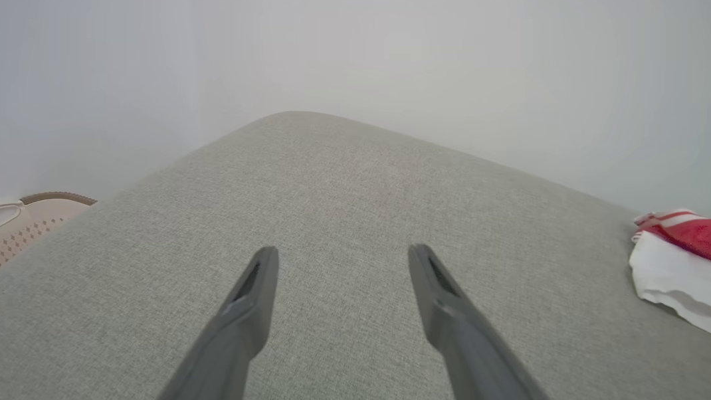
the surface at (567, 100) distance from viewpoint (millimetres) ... 545
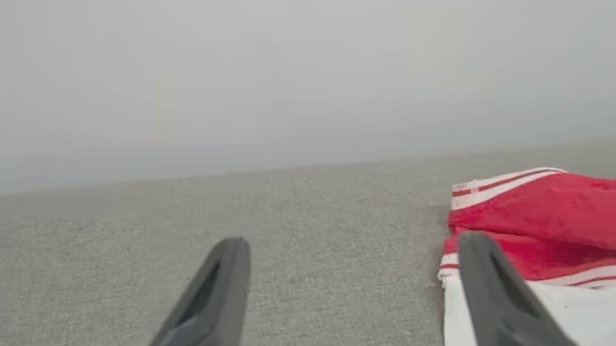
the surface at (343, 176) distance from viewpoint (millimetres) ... 424
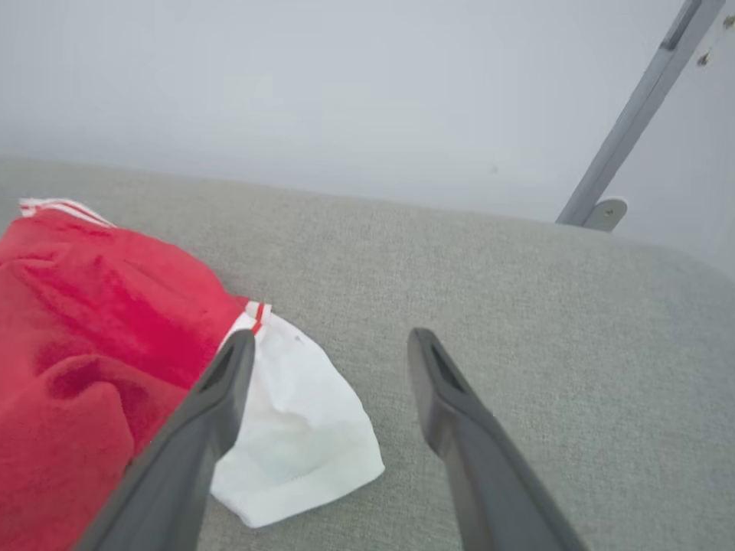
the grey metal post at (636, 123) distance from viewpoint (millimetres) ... 470
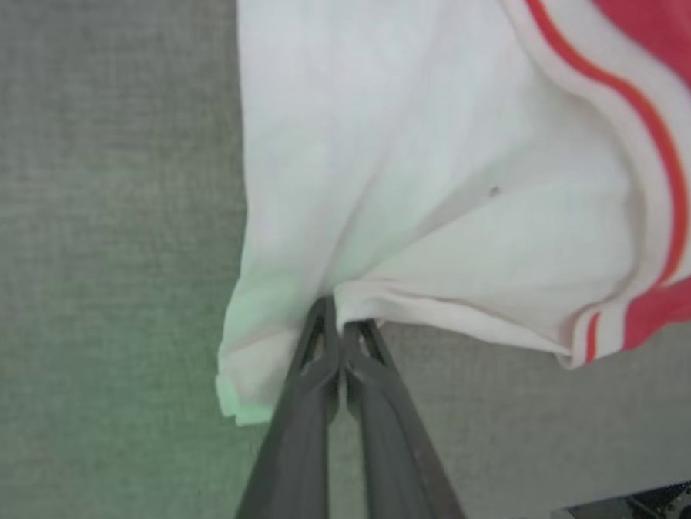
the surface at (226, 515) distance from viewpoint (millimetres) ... 128
